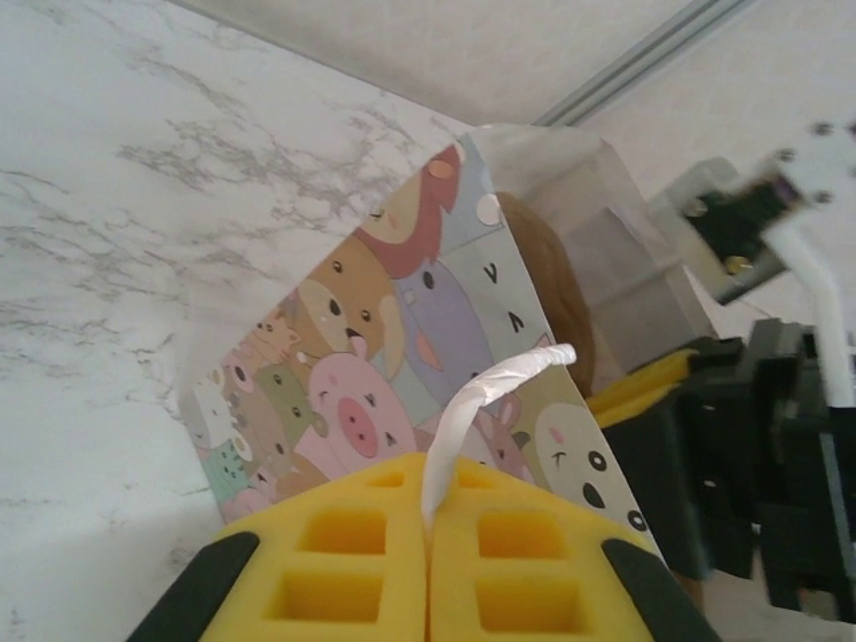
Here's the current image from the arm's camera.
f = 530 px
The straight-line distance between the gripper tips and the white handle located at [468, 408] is 2 centimeters.
